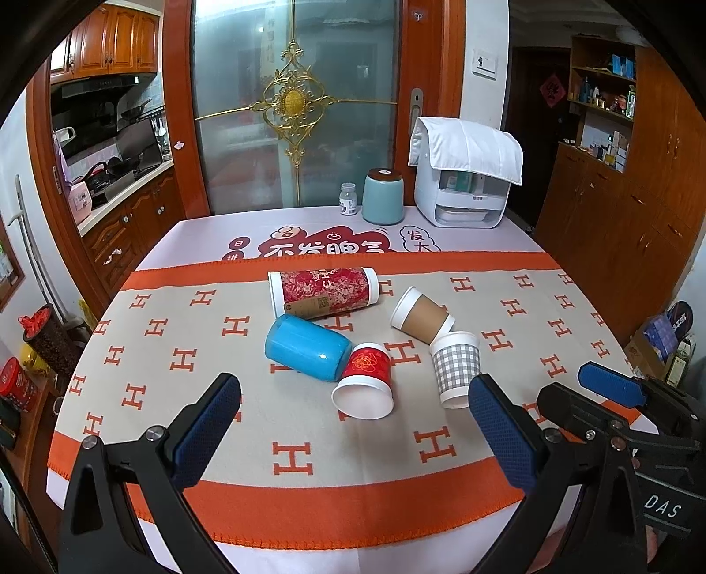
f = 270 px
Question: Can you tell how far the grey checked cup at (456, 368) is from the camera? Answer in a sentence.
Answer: The camera is 31.6 centimeters from the grey checked cup at (456, 368).

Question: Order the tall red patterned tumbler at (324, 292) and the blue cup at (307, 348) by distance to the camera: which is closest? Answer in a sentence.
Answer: The blue cup is nearer.

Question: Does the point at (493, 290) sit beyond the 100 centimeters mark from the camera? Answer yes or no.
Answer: no

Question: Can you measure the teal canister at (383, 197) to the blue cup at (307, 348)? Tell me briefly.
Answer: approx 47.8 centimeters

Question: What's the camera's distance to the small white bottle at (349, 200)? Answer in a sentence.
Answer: The small white bottle at (349, 200) sits about 73.1 centimeters away.

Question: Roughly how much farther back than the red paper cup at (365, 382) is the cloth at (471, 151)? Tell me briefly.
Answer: 26.5 centimeters farther.

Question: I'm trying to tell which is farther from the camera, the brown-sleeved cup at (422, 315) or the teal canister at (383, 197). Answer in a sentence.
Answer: That would be the teal canister.

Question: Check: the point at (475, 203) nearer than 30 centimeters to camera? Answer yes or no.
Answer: no

